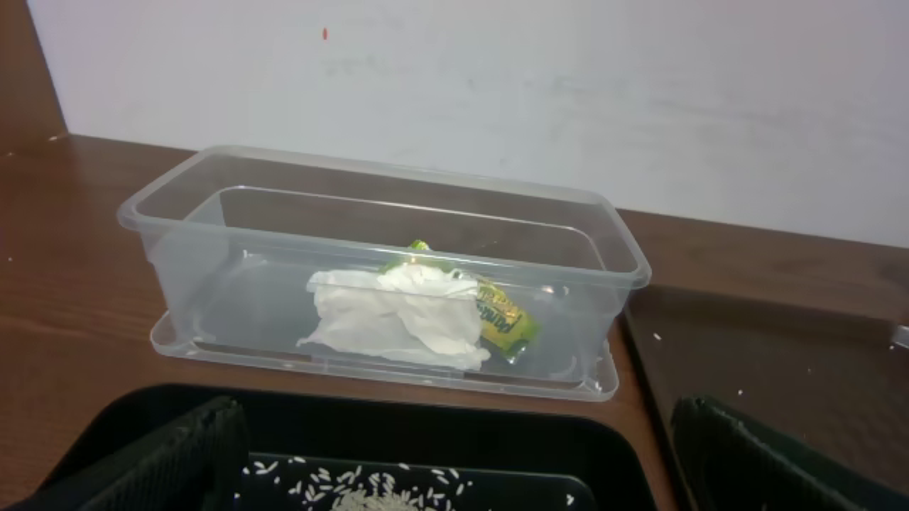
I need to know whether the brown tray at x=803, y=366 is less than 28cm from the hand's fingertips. no
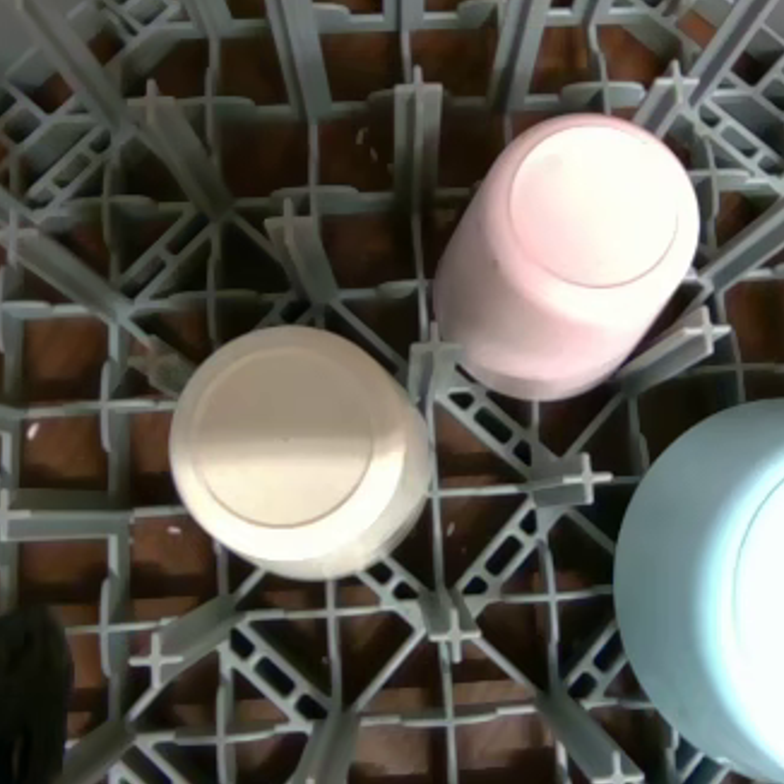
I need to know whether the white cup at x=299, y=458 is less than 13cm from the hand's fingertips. yes
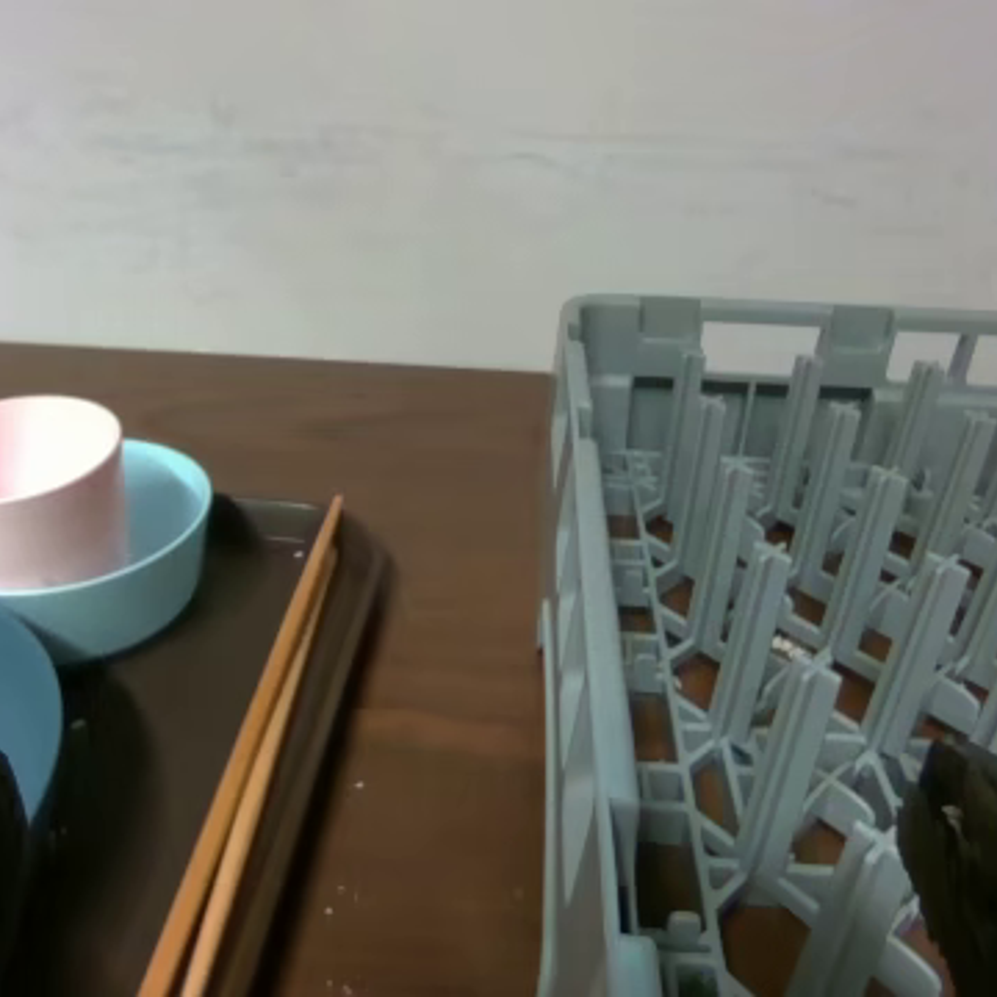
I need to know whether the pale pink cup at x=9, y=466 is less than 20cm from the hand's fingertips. no
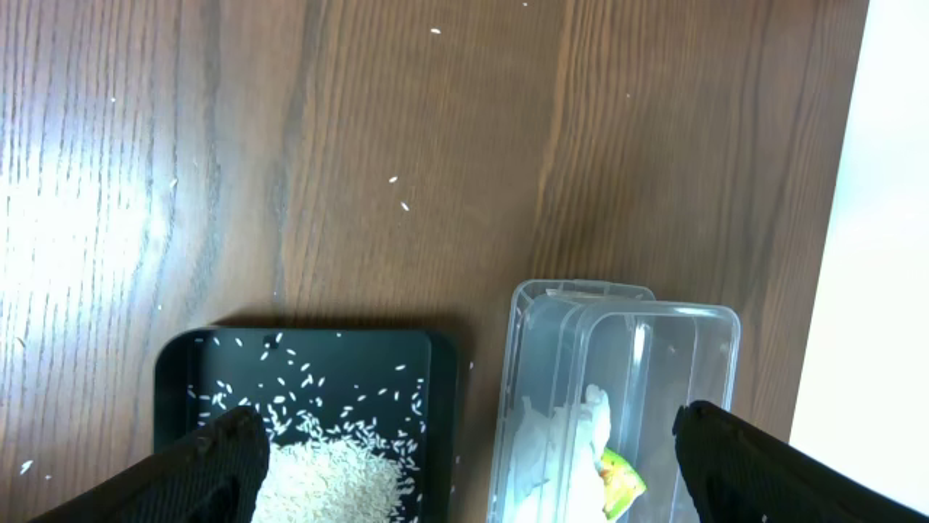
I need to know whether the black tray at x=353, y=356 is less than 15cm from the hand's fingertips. no
